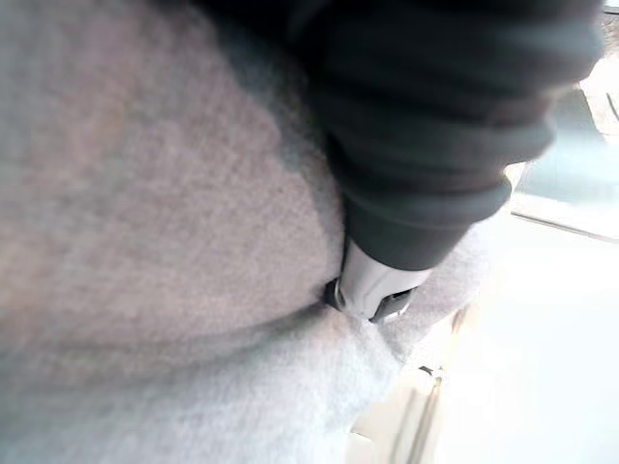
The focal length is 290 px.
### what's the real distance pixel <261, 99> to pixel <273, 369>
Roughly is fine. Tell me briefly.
In the real scene, pixel <261, 99> and pixel <273, 369> are separated by 0.06 meters, point to point.

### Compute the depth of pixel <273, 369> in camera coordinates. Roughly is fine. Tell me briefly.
Relative to the camera, pixel <273, 369> sits at a depth of 0.07 meters.

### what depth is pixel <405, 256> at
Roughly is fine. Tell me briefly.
Relative to the camera, pixel <405, 256> sits at a depth of 0.07 meters.

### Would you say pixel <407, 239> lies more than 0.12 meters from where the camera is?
nope

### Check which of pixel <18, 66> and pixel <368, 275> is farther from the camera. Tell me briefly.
Between pixel <18, 66> and pixel <368, 275>, the greater distance from the camera belongs to pixel <368, 275>.

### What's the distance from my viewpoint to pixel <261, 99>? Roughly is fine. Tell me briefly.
From the lens, pixel <261, 99> is about 0.05 meters away.

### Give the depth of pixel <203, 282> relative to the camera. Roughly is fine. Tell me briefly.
Pixel <203, 282> has a depth from the camera of 0.06 meters.

